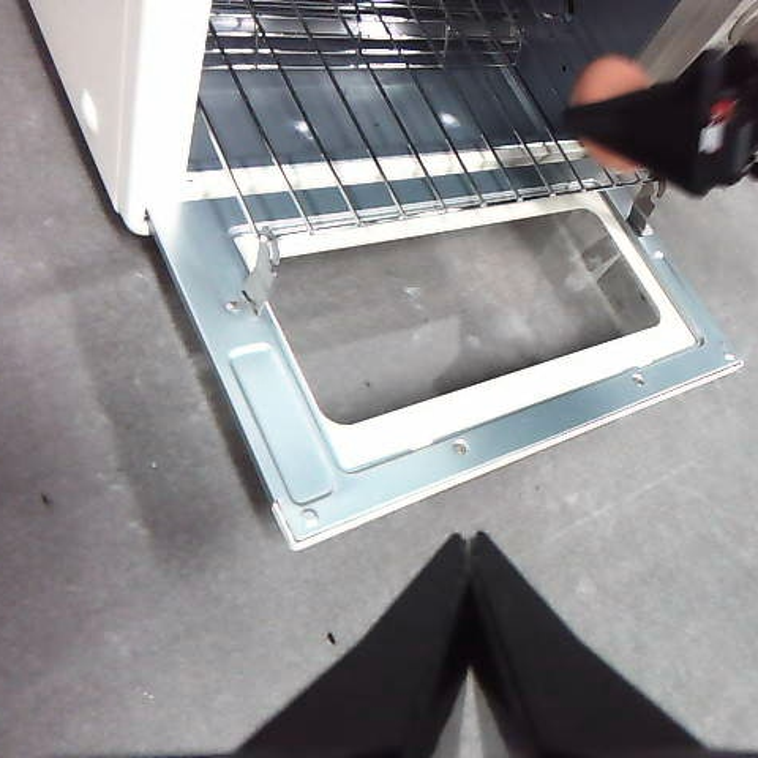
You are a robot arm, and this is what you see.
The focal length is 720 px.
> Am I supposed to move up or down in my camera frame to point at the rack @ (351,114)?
up
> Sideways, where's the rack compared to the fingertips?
left 7.3 centimeters
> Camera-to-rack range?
43.7 centimeters
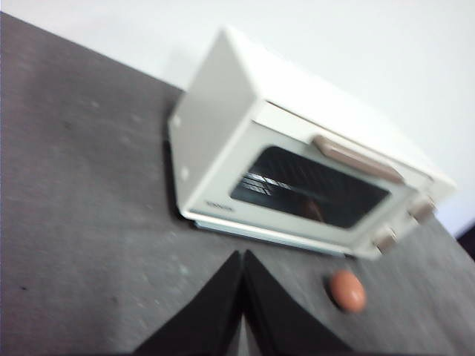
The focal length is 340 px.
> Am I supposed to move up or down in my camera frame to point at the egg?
down
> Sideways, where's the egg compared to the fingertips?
right 14.5 centimeters
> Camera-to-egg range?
47.5 centimeters
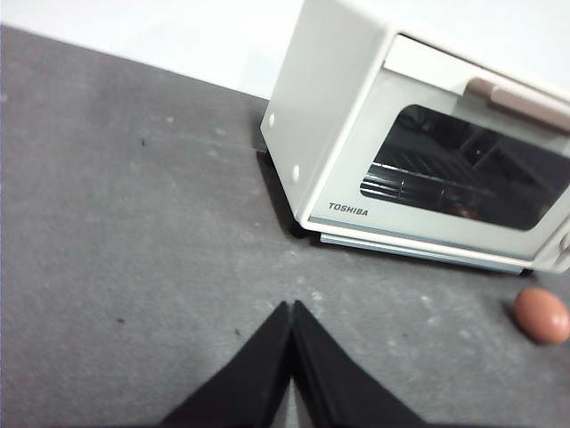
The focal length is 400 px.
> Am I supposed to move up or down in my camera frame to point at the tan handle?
up
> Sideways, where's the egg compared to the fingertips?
right 24.6 centimeters
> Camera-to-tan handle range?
29.5 centimeters
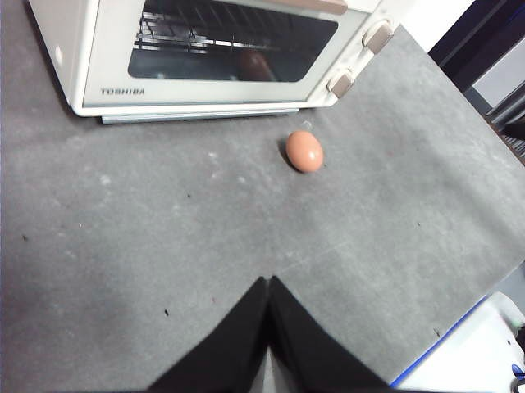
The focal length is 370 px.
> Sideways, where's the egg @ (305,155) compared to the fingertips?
right 4.6 centimeters
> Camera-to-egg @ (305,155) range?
47.7 centimeters
